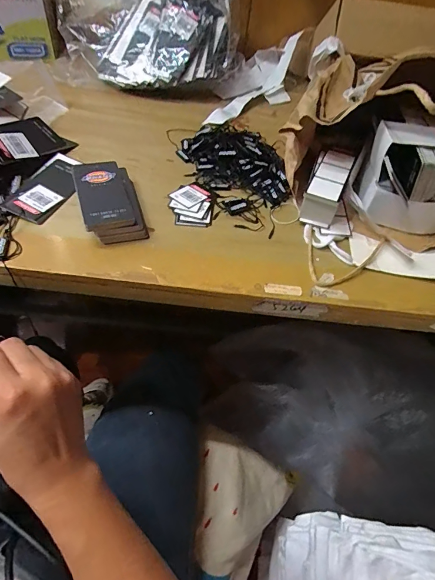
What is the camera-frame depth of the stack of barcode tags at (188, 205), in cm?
43.7
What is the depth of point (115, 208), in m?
0.392
